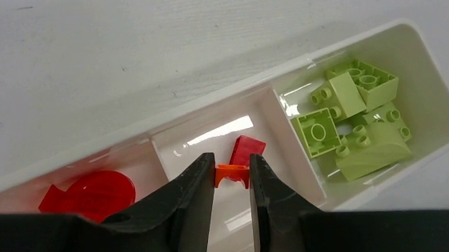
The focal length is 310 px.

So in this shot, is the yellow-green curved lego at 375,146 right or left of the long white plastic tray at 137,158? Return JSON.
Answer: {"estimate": "right"}
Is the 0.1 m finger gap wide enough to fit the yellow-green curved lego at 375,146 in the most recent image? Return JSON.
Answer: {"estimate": true}
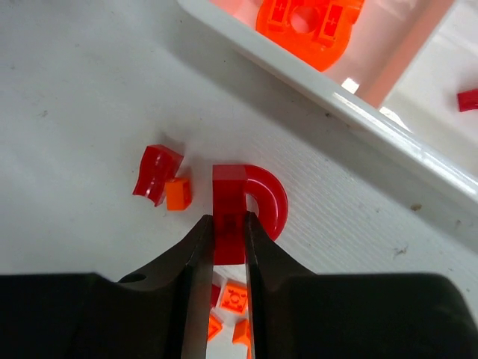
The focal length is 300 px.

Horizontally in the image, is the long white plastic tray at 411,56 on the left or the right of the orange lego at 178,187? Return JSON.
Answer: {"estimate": "right"}
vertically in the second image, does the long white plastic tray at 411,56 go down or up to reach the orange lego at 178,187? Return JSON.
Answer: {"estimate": "down"}
